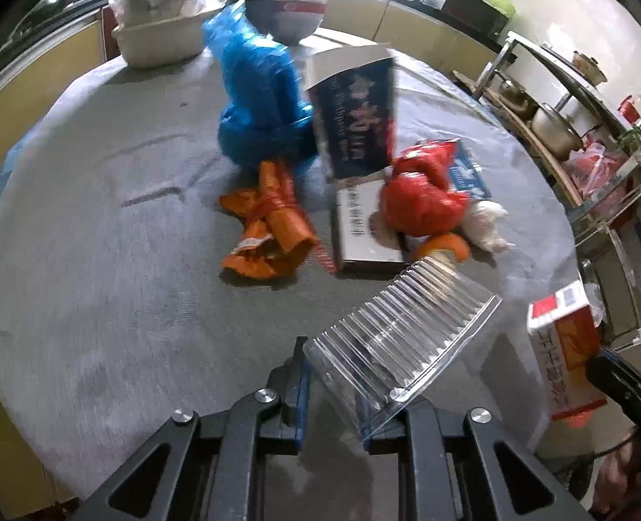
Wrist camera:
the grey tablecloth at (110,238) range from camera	140 mm
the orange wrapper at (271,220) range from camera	147 mm
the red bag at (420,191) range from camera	145 mm
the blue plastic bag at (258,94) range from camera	123 mm
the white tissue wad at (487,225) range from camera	186 mm
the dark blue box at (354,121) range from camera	142 mm
